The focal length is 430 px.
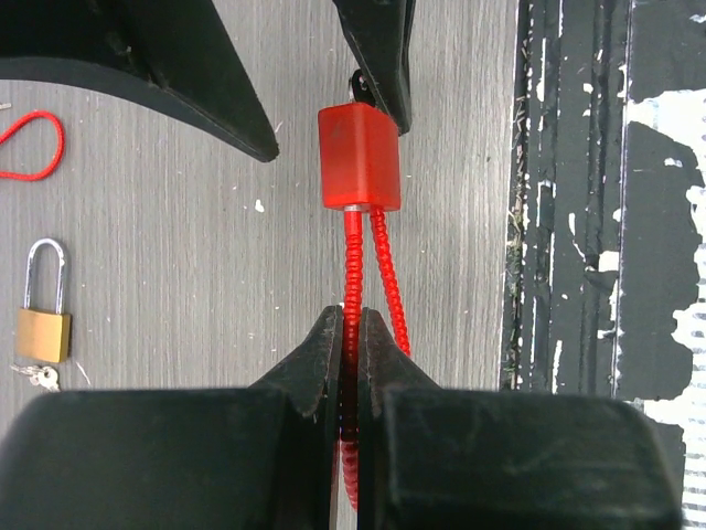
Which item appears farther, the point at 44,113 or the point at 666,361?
the point at 44,113

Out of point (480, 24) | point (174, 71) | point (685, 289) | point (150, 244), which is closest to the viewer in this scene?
point (174, 71)

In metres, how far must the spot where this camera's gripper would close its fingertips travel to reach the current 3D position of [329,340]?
0.042

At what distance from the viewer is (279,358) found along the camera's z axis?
34.9 cm

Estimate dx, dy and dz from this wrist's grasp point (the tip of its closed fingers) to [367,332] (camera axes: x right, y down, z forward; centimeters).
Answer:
(0.6, 0.0, -3.6)

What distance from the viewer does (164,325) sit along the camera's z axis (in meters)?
0.379

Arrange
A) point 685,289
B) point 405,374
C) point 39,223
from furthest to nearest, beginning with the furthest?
1. point 39,223
2. point 685,289
3. point 405,374

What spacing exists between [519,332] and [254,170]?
9.32 inches

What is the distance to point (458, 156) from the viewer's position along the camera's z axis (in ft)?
1.001

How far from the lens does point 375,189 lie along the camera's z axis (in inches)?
5.14

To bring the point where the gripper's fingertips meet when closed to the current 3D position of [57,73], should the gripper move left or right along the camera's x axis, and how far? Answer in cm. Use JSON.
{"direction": "left", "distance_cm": 7.4}

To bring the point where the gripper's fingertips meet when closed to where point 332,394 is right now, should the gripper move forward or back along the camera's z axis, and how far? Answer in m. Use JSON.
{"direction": "back", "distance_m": 0.071}

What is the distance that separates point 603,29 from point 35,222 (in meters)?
0.505

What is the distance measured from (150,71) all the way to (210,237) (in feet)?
0.826

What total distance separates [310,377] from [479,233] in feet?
0.797

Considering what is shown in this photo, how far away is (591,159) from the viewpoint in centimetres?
28.2

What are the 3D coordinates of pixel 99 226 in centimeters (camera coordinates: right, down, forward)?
(-23.4, -3.7, 39.5)

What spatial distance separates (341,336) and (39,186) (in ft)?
1.428

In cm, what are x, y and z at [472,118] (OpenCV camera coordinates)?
(8.4, -10.4, 30.2)

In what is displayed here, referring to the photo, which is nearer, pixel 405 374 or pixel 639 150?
pixel 405 374

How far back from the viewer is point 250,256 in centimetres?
35.3

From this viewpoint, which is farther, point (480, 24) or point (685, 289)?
point (480, 24)

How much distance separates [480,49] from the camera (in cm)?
29.9

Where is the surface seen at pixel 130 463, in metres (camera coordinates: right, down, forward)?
(-0.016, 0.014, 0.031)

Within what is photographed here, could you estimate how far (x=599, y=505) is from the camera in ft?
0.096

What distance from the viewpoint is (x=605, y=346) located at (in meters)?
0.282

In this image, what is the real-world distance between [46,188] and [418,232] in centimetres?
36.0
